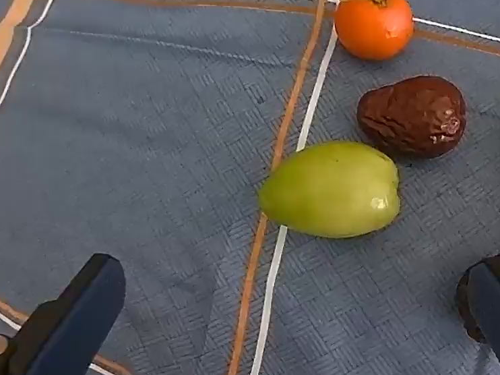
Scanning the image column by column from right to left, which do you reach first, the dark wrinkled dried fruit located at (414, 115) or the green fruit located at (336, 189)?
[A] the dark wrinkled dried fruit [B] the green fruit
[A]
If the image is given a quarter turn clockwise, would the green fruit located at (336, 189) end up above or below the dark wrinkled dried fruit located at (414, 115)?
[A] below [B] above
[B]
